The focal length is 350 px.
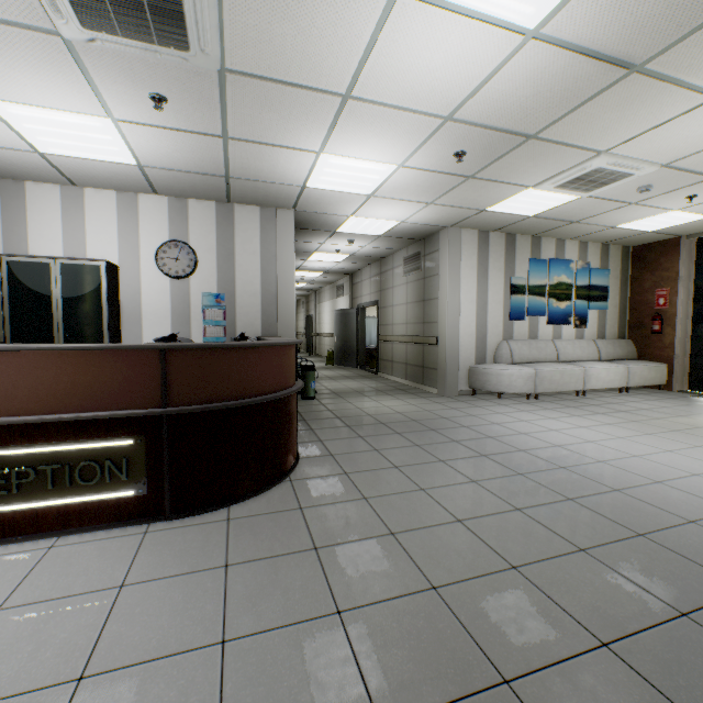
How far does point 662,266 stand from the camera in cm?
773

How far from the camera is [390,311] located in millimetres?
9398

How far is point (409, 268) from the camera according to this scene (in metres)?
8.33

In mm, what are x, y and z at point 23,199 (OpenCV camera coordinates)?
(-4420, -2051, 4738)

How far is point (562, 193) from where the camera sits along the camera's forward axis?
5.01 m

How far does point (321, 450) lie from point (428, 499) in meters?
1.43

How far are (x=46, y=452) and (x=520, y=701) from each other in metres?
2.69

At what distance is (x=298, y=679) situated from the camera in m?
1.31

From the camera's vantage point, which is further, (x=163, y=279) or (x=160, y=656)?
(x=163, y=279)

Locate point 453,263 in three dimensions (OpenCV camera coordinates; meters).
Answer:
(1.97, -1.72, 6.82)

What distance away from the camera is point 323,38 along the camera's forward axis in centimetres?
241

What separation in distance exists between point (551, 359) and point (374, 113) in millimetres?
6262

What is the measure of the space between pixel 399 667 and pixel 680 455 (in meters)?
4.01

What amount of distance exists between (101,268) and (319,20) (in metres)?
3.98

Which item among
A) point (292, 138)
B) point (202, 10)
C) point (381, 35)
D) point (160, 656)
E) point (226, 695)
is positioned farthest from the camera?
point (292, 138)

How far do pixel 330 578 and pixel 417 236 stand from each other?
687 centimetres

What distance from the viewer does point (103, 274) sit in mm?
4598

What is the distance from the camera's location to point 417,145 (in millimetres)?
3791

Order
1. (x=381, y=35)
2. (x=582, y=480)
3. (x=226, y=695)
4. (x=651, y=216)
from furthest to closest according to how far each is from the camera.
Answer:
1. (x=651, y=216)
2. (x=582, y=480)
3. (x=381, y=35)
4. (x=226, y=695)

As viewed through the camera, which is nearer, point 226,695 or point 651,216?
point 226,695

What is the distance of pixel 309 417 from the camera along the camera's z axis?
523 cm

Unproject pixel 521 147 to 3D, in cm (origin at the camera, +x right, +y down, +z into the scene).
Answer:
(185, -222, 383)
